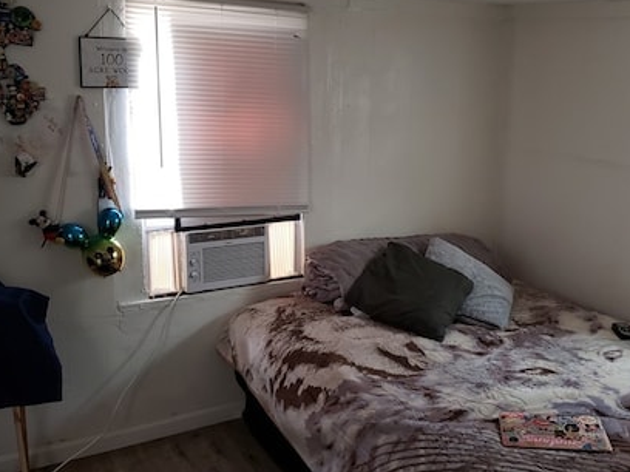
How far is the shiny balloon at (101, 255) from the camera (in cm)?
282.4
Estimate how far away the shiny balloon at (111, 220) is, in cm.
280.1
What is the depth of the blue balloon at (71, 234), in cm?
276.2
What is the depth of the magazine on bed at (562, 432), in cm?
212.9
